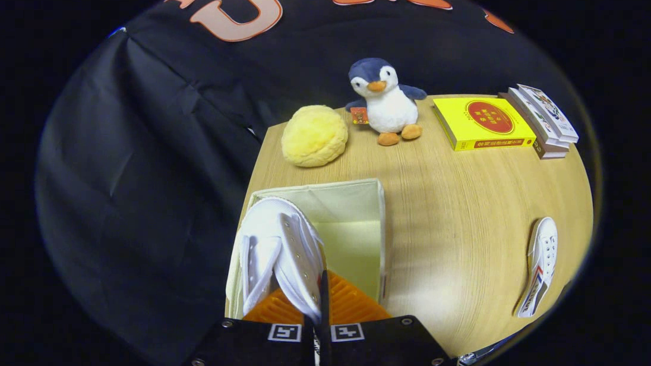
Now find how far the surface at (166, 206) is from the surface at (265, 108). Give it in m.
Somewhere around 0.649 meters.
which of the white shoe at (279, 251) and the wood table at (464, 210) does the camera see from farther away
The wood table is more distant.
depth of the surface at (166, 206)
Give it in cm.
55.2 centimeters from the camera.
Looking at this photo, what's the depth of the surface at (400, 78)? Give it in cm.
Depth: 50.9 centimeters.
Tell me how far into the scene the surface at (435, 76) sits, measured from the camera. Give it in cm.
Around 45.5 centimeters.
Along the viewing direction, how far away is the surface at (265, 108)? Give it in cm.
Estimated at 81.7 centimeters.
